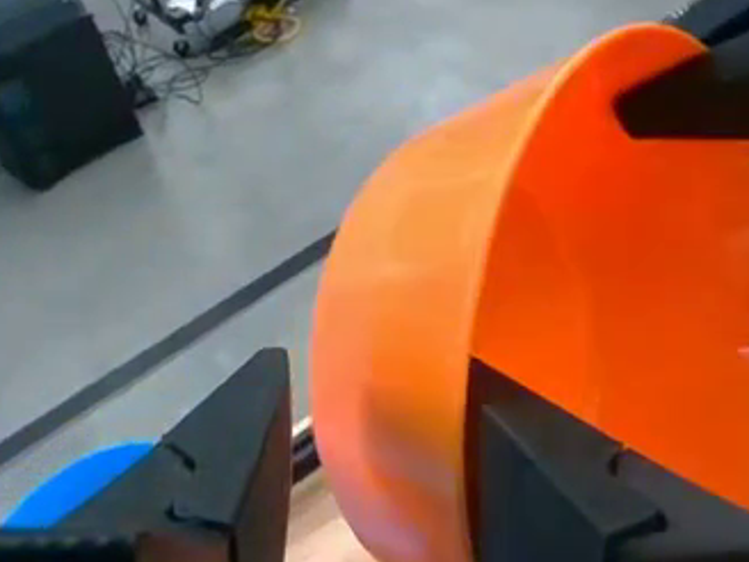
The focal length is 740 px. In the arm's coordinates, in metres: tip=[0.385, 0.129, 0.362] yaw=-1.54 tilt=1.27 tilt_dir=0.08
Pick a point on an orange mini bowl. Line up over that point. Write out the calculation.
Orange mini bowl: at (560, 250)
Where the gripper would land: (373, 384)
Gap right in the image: about 0.045 m
Gap up in the image: about 0.062 m
Image right, in the arm's axes = (cos(yaw), sin(yaw)) = (cos(-1.54), sin(-1.54)) = (0.031, -1.000)
Image up, in the arm's axes = (-sin(yaw), cos(yaw)) = (1.000, 0.031)
Move = gap right * image right + gap up * image up = 0.045 * (0.031, -1.000) + 0.062 * (1.000, 0.031) = (0.063, -0.043) m
Target = tip + move = (0.385, 0.129) + (0.063, -0.043) = (0.448, 0.086) m
Distance to move = sqrt(0.063^2 + (-0.043)^2) = 0.076 m
Lined up before moving (within 0.02 m)? 0.076 >= 0.02, so no
